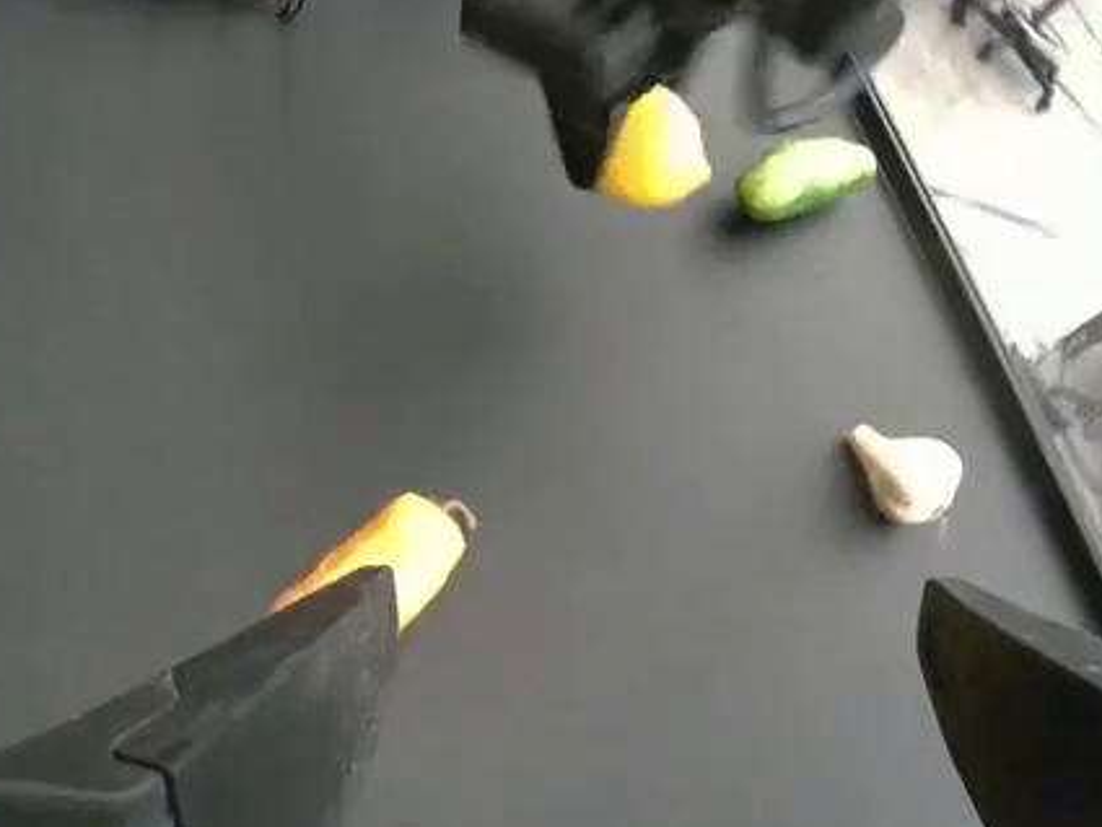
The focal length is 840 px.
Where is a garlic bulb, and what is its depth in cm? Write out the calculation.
Position in the image: (911, 465)
Edges: (892, 519), (908, 440)
Apparent size = √((908 - 892)² + (519 - 440)²) = 81 px
Physical size ≈ 4.5 cm
Depth = focal length · physical size / apparent size = 840 · 4.5 / 81 = 46.7 cm
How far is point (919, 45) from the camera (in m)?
3.508
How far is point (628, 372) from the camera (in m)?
0.430
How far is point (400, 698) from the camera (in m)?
0.296
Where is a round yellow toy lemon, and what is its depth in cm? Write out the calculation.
Position in the image: (657, 169)
Edges: (637, 205), (686, 108)
Apparent size = √((686 - 637)² + (205 - 108)²) = 109 px
Physical size ≈ 4.7 cm
Depth = focal length · physical size / apparent size = 840 · 4.7 / 109 = 36.2 cm
